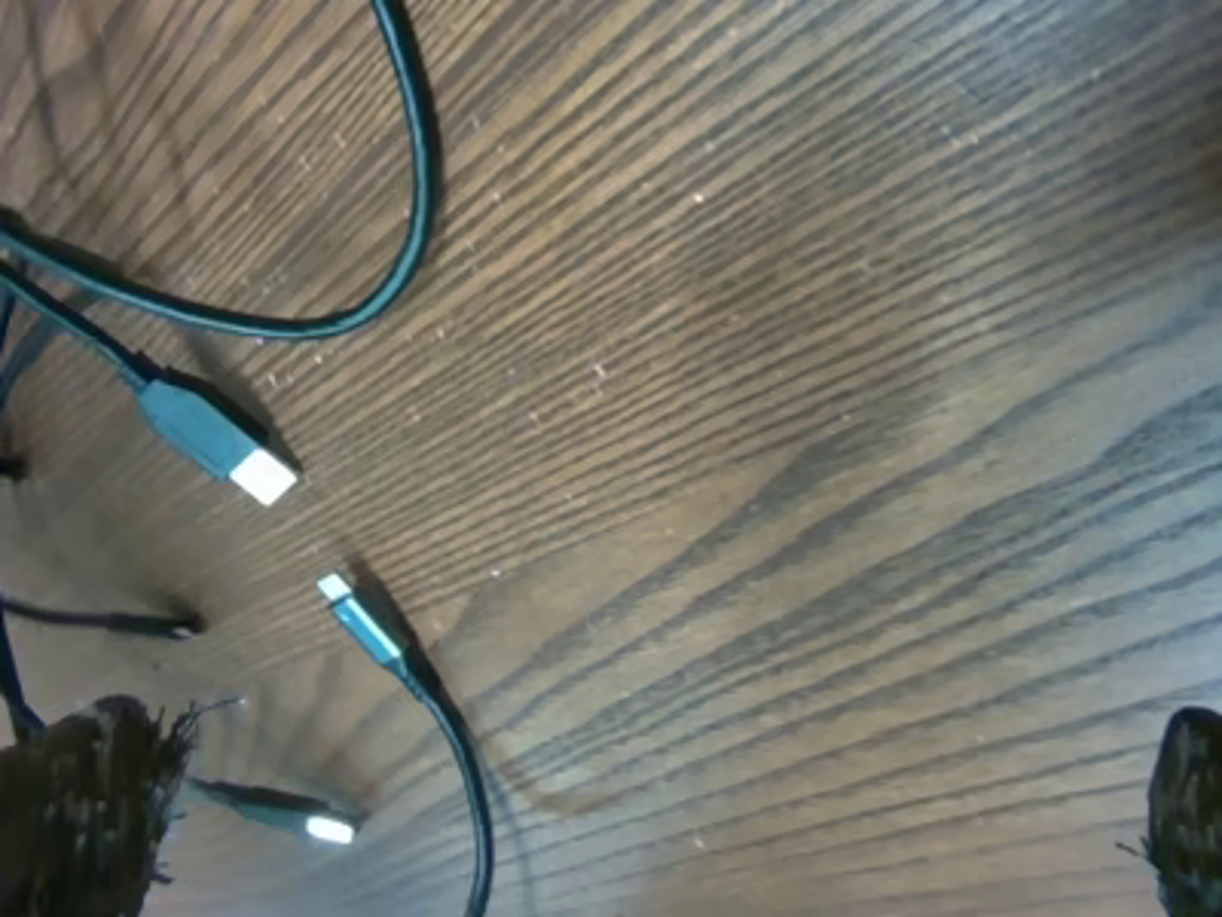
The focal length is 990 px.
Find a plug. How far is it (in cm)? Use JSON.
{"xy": [200, 417], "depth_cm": 24.7}
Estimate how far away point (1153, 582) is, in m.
0.156
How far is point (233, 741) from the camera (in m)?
0.347
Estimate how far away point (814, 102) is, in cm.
14.9
